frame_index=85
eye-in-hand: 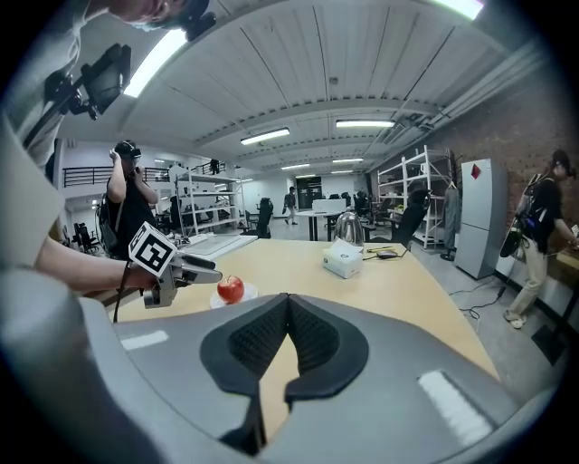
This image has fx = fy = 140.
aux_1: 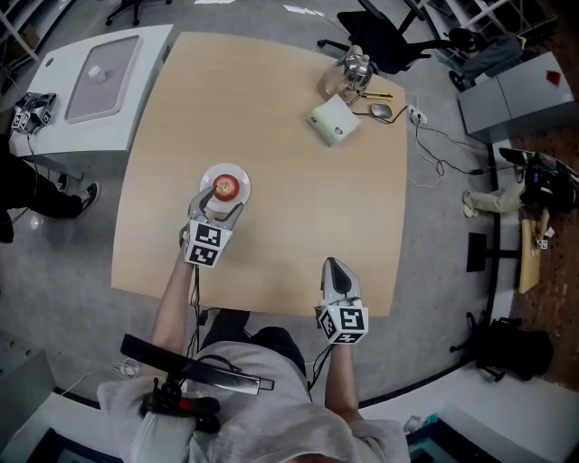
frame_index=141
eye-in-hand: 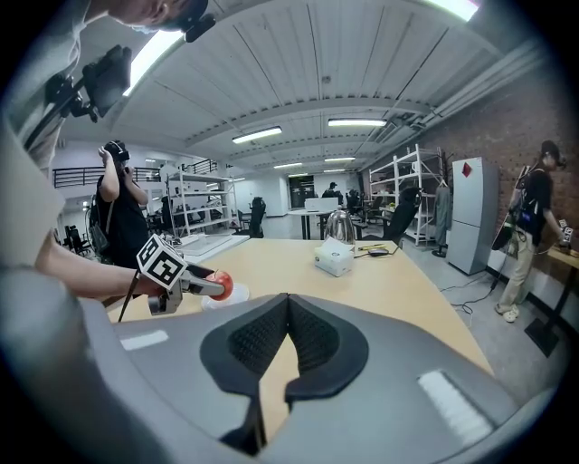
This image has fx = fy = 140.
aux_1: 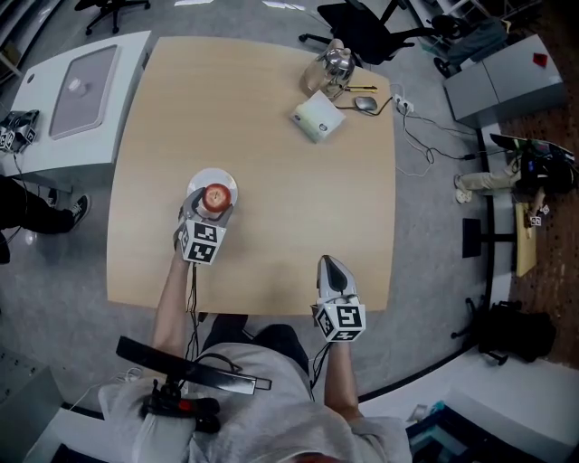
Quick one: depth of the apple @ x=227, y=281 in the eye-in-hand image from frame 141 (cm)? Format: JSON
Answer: {"answer_cm": 33}
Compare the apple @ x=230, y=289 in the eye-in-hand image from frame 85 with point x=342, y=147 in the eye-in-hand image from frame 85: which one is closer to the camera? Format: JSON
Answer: {"answer": "apple @ x=230, y=289 in the eye-in-hand image from frame 85"}
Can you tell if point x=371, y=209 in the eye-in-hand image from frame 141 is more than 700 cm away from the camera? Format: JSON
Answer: {"answer": false}
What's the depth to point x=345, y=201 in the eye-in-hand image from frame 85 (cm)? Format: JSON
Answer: {"answer_cm": 239}
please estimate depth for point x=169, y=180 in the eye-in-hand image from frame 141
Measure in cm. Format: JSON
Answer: {"answer_cm": 241}
